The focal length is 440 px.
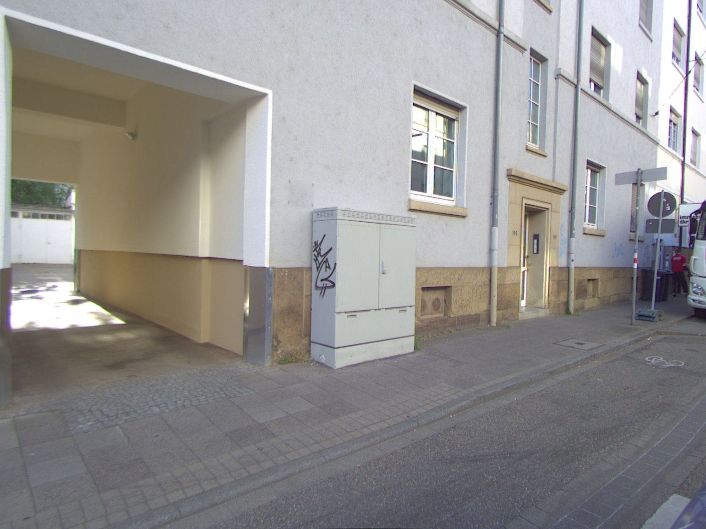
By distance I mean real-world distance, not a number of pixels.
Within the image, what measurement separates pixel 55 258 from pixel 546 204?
26.1 m

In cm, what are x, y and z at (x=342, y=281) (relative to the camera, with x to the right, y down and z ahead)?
(-12, 20, 517)

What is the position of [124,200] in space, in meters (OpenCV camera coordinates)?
(-4.71, -1.28, 9.26)

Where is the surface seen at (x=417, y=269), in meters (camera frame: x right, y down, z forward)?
(1.01, 0.07, 6.81)

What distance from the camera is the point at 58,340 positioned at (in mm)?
6231

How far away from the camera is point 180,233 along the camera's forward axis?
6880 mm

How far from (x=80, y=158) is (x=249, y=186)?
9981mm

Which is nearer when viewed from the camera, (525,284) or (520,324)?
(520,324)

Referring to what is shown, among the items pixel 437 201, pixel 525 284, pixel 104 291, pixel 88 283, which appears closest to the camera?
pixel 437 201

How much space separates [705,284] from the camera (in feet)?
34.4

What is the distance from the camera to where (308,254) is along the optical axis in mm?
5551

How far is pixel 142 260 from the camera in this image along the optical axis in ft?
28.1

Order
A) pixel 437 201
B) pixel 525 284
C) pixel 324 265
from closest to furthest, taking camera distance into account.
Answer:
pixel 324 265 → pixel 437 201 → pixel 525 284

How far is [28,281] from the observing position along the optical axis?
1534 centimetres

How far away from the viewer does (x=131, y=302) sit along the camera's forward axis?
918cm

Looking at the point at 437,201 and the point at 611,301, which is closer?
the point at 437,201

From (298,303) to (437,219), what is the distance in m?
2.96

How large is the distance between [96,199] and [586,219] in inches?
498

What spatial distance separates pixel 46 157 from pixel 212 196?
8.98m

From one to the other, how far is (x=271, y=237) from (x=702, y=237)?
10893 mm

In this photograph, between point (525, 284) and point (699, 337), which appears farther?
point (525, 284)

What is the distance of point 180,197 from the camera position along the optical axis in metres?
6.85

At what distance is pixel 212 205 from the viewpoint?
6325mm
